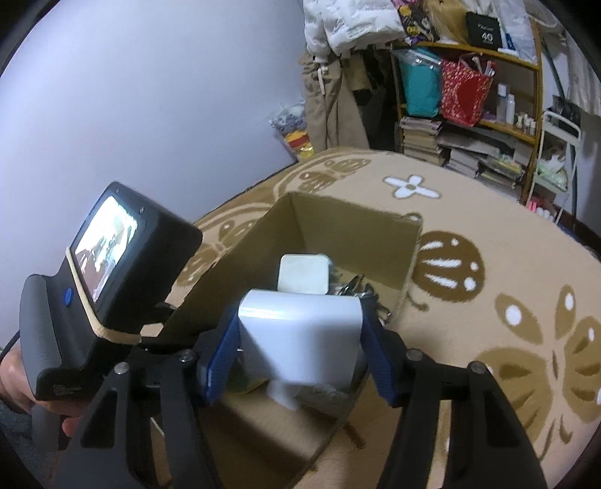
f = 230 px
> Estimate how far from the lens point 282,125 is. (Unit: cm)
About 108.3 cm.
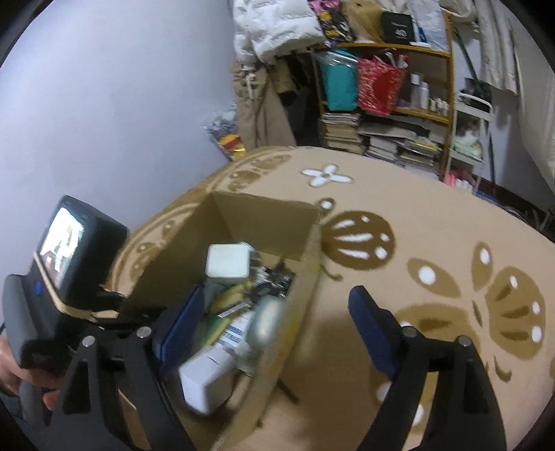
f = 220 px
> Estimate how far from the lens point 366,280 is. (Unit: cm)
About 25.3 cm.
